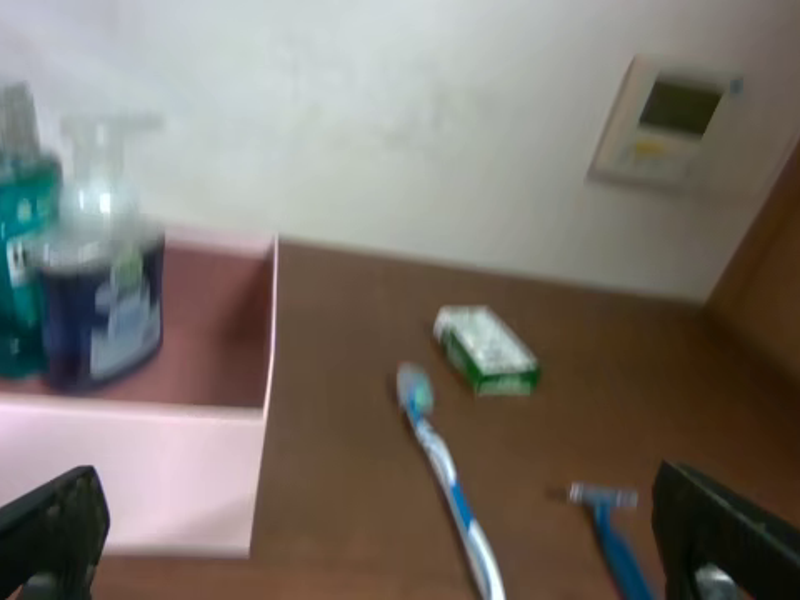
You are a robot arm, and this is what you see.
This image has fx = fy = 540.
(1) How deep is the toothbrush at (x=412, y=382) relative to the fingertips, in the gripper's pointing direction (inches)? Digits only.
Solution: 10.6
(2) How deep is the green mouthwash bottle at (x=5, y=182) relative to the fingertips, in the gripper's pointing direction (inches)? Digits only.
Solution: 8.5
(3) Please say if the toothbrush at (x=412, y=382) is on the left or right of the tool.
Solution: right
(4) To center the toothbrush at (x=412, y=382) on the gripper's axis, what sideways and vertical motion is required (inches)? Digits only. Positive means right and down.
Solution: (1.3, 6.0)
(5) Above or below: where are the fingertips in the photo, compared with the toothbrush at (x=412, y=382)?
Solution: below
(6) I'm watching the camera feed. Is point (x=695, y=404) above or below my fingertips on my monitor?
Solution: above
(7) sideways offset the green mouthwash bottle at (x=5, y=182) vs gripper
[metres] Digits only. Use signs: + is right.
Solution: -0.195
